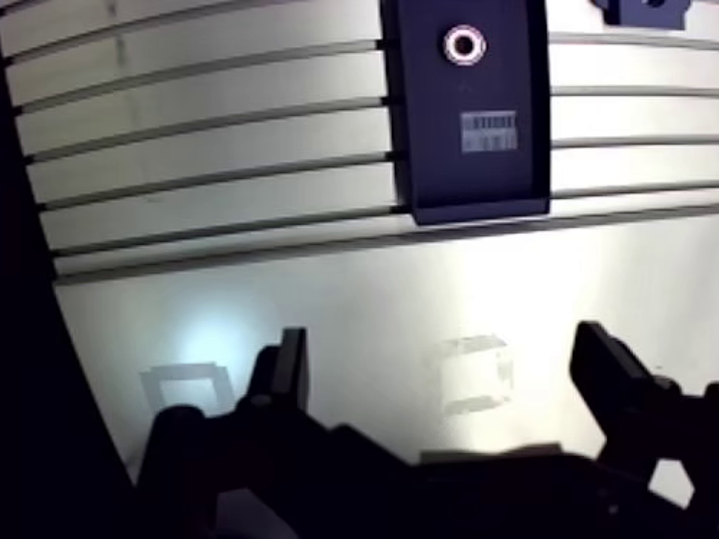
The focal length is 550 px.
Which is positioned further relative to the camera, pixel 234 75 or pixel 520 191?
pixel 520 191

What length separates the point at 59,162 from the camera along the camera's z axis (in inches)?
18.04

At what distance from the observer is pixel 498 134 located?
1.534 feet

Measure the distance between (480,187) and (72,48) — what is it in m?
0.393

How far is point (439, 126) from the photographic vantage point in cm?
46.3

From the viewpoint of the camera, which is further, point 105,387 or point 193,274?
point 105,387

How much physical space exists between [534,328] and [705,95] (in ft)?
1.023

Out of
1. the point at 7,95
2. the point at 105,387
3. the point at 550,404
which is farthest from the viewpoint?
the point at 550,404

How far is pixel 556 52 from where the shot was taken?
44.5 cm

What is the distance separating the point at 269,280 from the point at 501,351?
9.82 inches

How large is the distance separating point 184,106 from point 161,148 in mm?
44

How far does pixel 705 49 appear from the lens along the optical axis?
44.7cm

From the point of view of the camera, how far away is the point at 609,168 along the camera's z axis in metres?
0.493

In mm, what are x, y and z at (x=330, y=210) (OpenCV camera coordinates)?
(-26, -54, 496)

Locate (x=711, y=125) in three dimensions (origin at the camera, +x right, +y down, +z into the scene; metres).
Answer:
(0.368, -0.151, 0.477)

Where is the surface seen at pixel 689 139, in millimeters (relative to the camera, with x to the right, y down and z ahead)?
(345, -136, 489)

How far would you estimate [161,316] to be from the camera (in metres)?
0.516

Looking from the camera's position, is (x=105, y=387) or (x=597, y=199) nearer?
(x=597, y=199)

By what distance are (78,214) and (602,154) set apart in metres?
0.508

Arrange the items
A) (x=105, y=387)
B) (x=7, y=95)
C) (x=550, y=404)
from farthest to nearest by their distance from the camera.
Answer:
(x=550, y=404), (x=105, y=387), (x=7, y=95)

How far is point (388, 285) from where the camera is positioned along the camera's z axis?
519 mm

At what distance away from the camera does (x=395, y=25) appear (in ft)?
1.368

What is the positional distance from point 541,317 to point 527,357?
0.049 m
